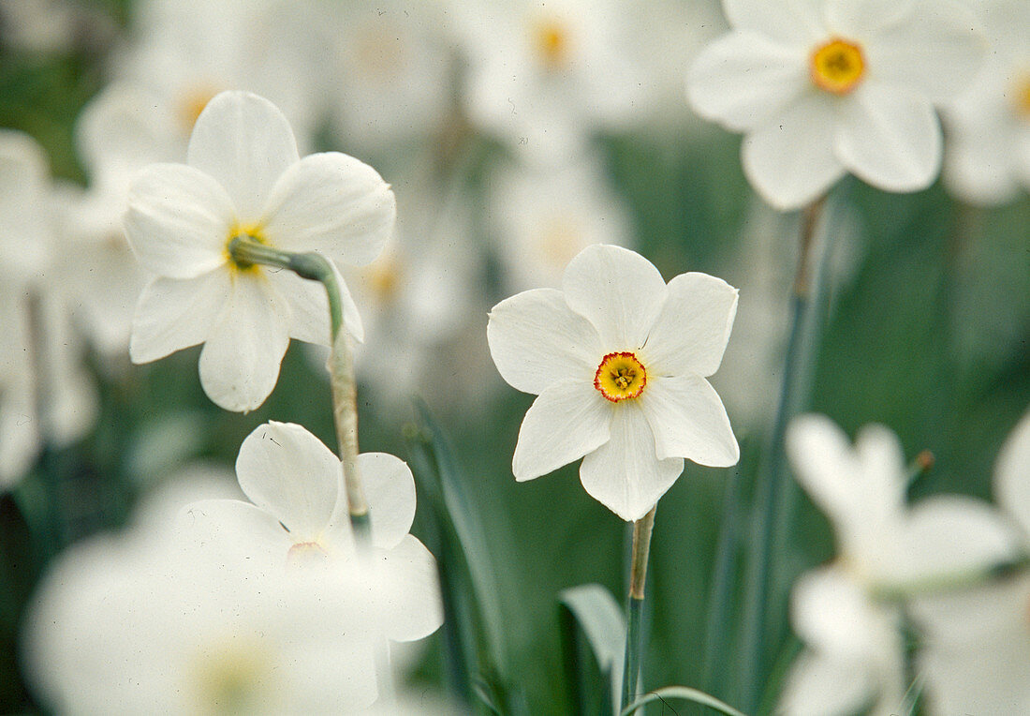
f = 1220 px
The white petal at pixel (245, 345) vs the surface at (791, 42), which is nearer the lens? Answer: white petal at pixel (245, 345)
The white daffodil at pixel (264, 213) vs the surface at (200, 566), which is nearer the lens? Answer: surface at (200, 566)
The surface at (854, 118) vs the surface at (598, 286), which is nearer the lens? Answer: surface at (598, 286)
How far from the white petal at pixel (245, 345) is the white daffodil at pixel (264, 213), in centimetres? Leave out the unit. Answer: 3
